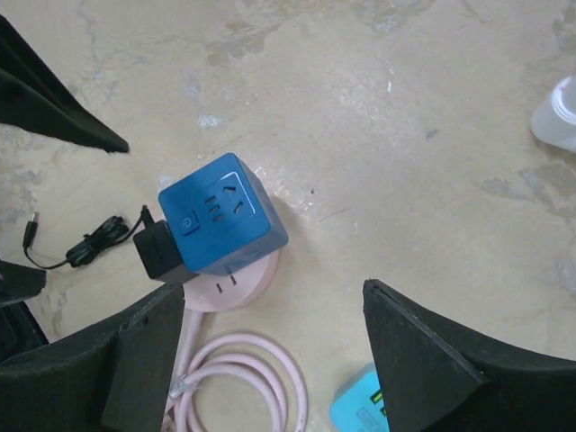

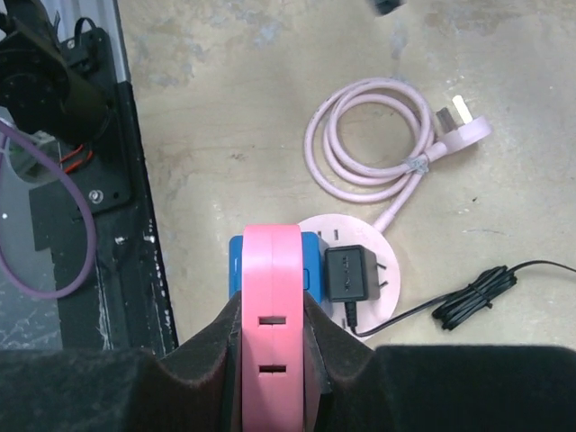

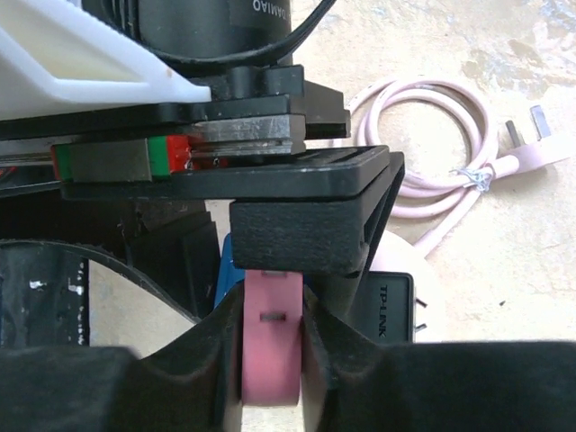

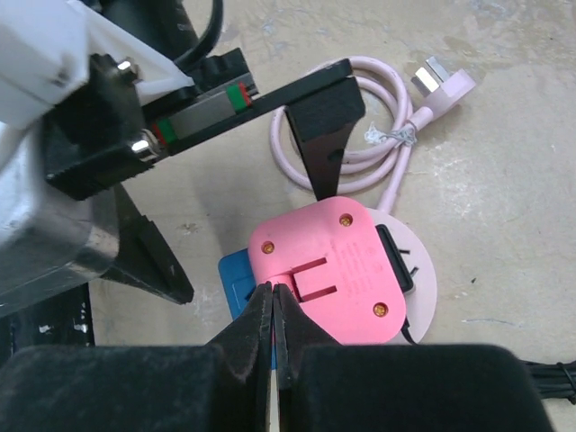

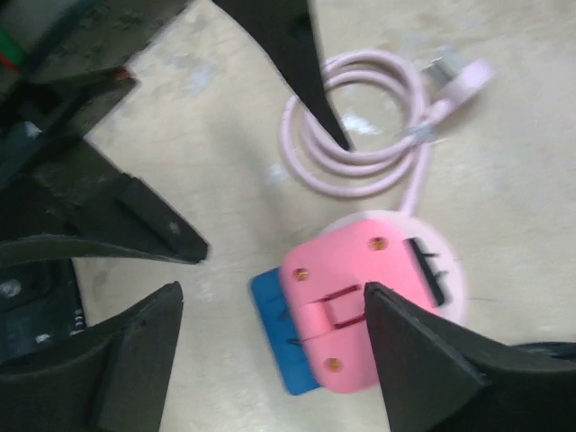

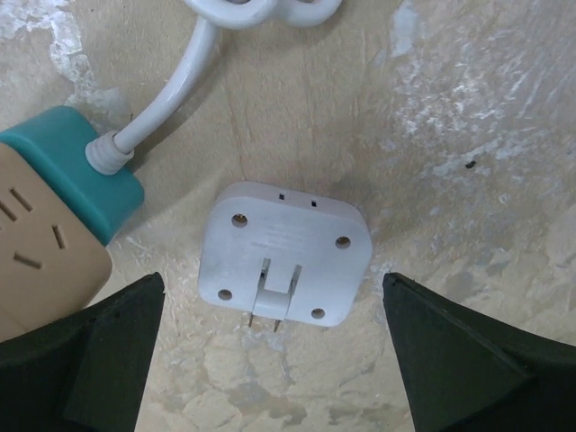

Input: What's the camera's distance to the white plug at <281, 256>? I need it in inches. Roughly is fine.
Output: approximately 6 inches
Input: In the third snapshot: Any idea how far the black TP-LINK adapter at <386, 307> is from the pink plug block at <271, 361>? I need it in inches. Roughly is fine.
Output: approximately 3 inches
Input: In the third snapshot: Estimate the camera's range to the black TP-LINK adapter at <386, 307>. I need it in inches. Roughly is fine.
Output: approximately 7 inches
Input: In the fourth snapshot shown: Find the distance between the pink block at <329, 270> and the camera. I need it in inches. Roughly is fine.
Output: approximately 6 inches
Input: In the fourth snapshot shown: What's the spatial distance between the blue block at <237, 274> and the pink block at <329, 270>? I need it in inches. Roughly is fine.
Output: approximately 2 inches
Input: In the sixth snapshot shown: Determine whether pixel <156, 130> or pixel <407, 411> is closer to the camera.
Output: pixel <156, 130>
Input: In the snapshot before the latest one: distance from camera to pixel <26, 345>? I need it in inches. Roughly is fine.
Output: approximately 12 inches
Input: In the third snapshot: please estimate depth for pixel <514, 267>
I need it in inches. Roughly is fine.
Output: approximately 10 inches
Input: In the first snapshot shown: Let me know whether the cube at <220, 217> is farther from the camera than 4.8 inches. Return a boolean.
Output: true
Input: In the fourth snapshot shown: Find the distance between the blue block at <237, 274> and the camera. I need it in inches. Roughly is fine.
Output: approximately 8 inches
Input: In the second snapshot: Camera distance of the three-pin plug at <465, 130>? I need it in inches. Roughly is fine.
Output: approximately 11 inches
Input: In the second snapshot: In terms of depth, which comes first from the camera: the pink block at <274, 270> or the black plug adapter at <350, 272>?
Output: the pink block
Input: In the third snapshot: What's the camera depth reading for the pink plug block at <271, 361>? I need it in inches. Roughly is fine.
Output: approximately 4 inches
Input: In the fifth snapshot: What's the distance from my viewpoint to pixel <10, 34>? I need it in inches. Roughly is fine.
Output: approximately 3 inches
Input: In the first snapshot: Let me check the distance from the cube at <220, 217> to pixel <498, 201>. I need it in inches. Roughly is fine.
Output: approximately 8 inches
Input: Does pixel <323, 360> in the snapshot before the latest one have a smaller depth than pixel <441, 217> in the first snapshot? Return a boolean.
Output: true
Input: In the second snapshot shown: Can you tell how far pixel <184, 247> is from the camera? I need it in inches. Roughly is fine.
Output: approximately 14 inches
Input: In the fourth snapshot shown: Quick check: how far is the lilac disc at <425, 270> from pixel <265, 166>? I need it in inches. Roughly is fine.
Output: approximately 5 inches
